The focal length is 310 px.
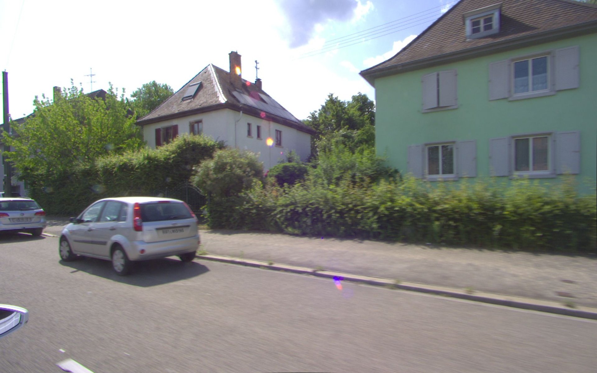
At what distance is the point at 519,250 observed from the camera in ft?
23.4

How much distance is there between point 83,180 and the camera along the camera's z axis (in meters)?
18.0

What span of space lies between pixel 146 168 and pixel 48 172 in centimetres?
1169

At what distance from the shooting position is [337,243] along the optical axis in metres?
8.60

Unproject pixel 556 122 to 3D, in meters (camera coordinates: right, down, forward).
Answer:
(9.58, -2.49, 11.35)

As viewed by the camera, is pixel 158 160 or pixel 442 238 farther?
pixel 158 160

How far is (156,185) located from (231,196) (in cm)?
439

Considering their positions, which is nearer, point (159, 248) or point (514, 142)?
point (159, 248)

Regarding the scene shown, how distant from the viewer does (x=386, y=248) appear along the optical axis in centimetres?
777

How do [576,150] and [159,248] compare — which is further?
[576,150]

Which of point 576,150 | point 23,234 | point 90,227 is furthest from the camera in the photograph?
point 23,234

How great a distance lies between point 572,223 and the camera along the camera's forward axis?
6.92 m

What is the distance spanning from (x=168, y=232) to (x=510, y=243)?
794cm

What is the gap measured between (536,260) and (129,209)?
8.27 metres

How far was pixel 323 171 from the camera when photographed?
48.1 ft

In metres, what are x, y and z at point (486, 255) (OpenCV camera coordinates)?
(4.22, 1.38, 6.86)

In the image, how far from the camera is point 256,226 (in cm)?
1162

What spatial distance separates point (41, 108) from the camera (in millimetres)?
18380

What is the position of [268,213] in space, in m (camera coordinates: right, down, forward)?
(-1.13, 0.76, 11.26)

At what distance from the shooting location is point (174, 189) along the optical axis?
16338 millimetres

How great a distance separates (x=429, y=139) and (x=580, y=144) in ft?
16.6

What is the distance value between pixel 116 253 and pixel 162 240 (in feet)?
2.90

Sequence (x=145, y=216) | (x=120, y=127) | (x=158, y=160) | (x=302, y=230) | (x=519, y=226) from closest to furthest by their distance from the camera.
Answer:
(x=145, y=216) → (x=519, y=226) → (x=302, y=230) → (x=158, y=160) → (x=120, y=127)
